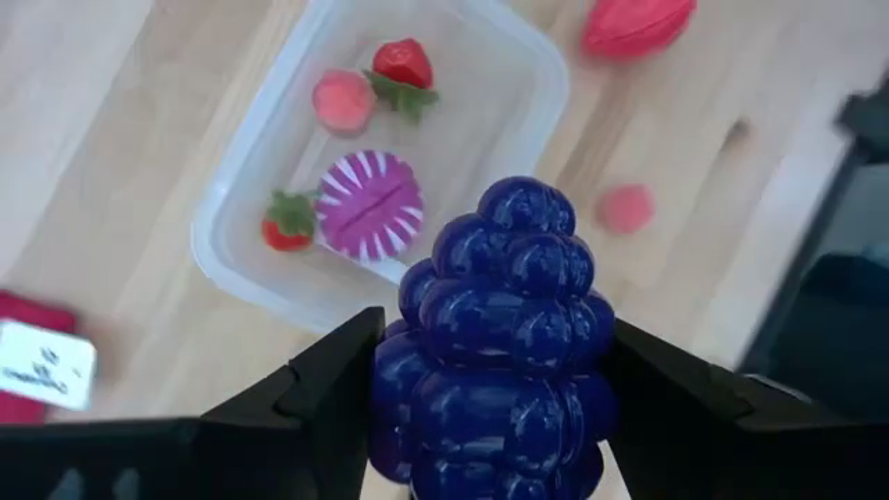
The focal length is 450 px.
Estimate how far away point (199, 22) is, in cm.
22.8
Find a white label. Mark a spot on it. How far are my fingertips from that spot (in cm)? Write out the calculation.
Where the fingertips would meet: pixel (489, 333), depth ≈ 11.0 cm
White label: pixel (47, 359), depth ≈ 21.5 cm
Forward = object depth − fingertip depth = 21.5 − 11.0 = 10.5 cm
Right of the fingertips ≈ -20.4 cm
Down from the fingertips ≈ 3.2 cm
Distance = √(forward² + right² + down²) = √(10.5² + (-20.4)² + 3.2²) = 23.2 cm
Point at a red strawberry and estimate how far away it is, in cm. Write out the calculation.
Location: (403, 64)
Edge pixels: (378, 52), (430, 67)
Size in pixels = √((430 − 378)² + (67 − 52)²) = 54 px
True size ≈ 2.7 cm
Depth = focal length × true size ÷ size in pixels = 450 × 2.7 ÷ 54 = 22.5 cm
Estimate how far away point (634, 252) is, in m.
0.290
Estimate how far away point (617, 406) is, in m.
0.085
